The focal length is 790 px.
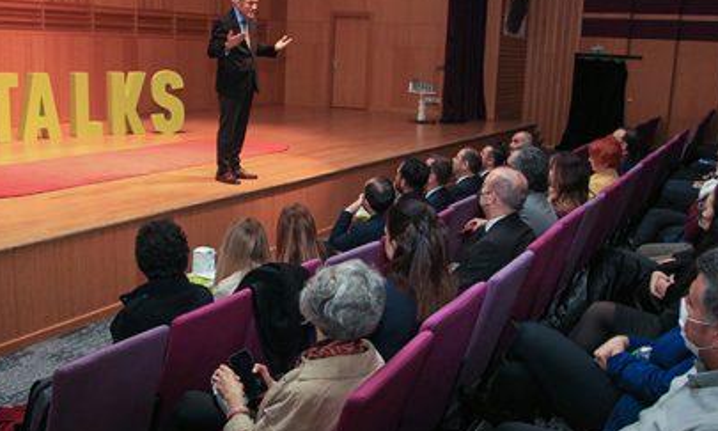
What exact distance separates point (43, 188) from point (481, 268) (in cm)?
349

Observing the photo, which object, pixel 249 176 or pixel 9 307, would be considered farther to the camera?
pixel 249 176

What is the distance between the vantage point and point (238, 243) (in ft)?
10.1

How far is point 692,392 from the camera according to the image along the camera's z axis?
69.1 inches

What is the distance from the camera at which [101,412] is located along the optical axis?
218cm

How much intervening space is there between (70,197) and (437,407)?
3489 mm

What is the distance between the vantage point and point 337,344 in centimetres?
194

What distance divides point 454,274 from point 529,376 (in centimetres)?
65

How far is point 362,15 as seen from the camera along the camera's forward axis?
12511mm

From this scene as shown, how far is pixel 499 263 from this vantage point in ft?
10.5

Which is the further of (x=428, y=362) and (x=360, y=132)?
(x=360, y=132)

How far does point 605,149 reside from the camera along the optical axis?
546 cm

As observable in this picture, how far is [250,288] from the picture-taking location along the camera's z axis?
2.59 meters

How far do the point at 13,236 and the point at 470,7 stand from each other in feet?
27.6

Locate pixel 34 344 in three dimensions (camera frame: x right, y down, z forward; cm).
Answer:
(-164, 66, 390)

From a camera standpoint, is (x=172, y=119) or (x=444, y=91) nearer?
(x=172, y=119)

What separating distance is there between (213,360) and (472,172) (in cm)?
317

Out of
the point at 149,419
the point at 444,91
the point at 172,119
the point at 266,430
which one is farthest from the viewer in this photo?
the point at 444,91

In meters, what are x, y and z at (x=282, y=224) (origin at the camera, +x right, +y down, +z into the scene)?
(-0.31, 0.04, 3.22)

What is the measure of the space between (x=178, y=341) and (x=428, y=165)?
2.82 meters

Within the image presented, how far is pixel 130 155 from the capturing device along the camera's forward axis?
7144 mm

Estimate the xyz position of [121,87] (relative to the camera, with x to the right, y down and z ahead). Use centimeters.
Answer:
(-264, -142, 857)

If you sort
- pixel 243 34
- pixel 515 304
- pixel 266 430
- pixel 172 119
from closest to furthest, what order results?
pixel 266 430 → pixel 515 304 → pixel 243 34 → pixel 172 119
